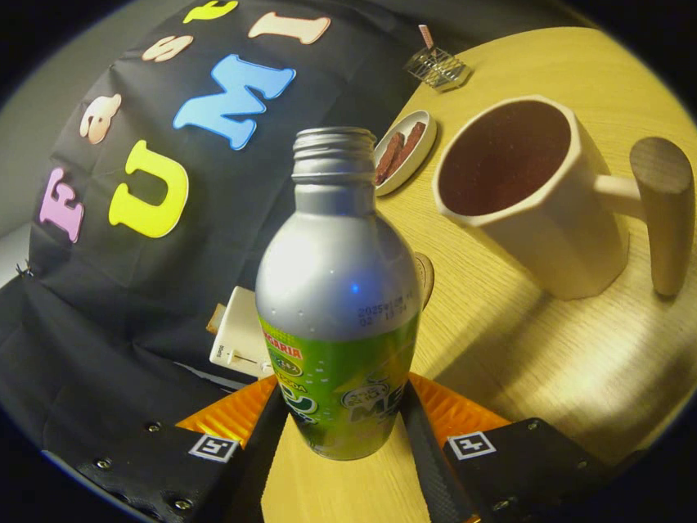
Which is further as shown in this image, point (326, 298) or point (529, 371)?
point (529, 371)

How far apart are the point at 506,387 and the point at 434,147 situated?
422mm

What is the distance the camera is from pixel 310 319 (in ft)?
0.262

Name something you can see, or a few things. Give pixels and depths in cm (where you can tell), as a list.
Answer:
- little wire basket (436, 66)
- cream cup (532, 204)
- small white dish (406, 153)
- round brown disc (426, 279)
- wooden table (549, 359): 13.7 cm
- wooden handle (663, 212)

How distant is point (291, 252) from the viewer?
0.279ft

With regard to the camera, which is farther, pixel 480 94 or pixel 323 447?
pixel 480 94

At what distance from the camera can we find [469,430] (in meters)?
0.078

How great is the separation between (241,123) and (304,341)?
0.809 m

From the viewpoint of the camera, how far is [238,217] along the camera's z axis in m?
0.736

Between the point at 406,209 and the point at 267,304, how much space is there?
1.204ft

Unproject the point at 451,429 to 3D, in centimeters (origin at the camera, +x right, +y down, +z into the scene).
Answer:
(4.2, 7.7, 8.2)

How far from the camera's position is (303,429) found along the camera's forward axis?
0.118m

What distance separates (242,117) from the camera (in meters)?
0.641

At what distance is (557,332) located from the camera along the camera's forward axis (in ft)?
0.464

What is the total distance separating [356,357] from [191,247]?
2.685 ft

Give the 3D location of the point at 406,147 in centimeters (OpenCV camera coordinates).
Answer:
(11.5, -25.6, 47.5)

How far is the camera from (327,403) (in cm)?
9.6

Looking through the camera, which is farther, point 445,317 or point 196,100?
point 196,100
